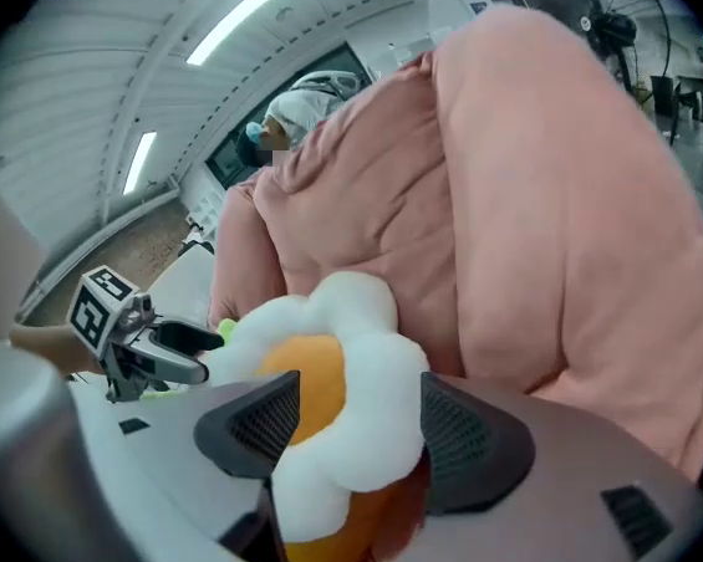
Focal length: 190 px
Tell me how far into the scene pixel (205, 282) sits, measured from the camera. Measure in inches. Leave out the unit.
34.7

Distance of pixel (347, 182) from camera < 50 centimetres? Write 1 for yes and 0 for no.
1

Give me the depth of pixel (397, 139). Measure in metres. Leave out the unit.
0.169

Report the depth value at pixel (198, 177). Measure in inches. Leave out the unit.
120.0

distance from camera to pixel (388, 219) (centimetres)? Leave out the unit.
21.4

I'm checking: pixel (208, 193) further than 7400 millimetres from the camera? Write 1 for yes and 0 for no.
0

